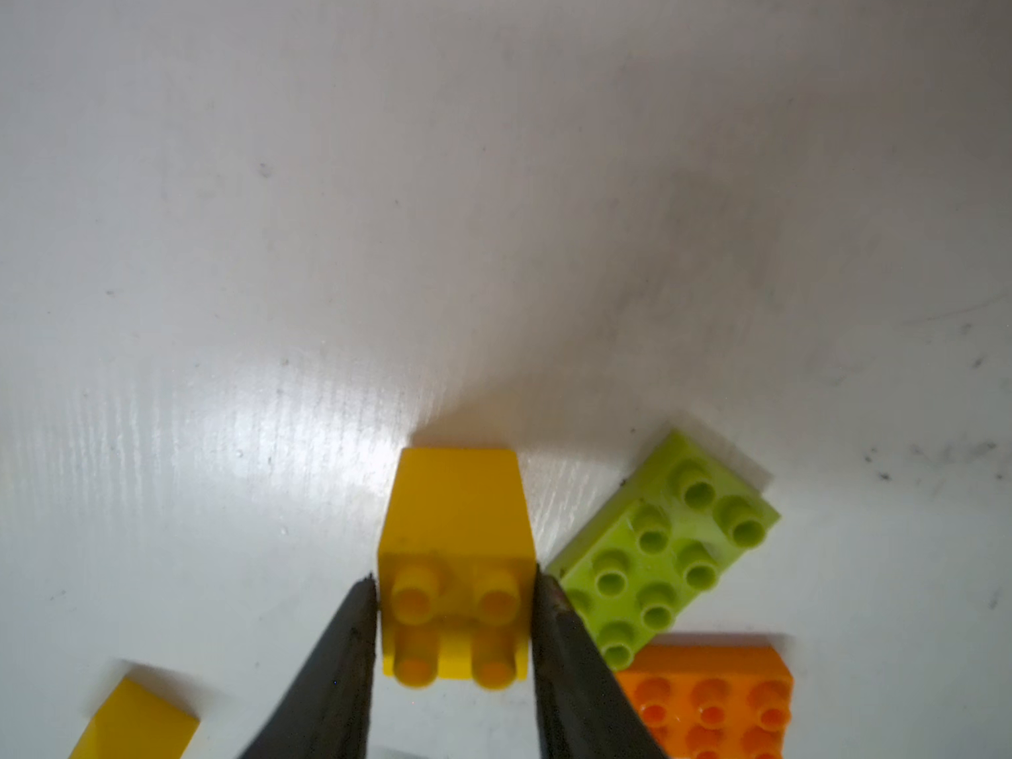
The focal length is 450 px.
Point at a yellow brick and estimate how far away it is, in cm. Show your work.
Pixel: (457, 542)
Opposite edges: (379, 568), (535, 569)
Apparent size = sqrt((535 - 379)^2 + (569 - 568)^2) = 156 px
Real size: about 3.1 cm
Depth = focal length * real size / apparent size = 450 * 3.1 / 156 = 8.9 cm
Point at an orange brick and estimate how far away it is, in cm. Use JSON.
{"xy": [708, 697], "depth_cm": 13.1}
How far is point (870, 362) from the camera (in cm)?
11.8
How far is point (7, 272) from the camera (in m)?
0.121
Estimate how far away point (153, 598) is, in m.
0.148
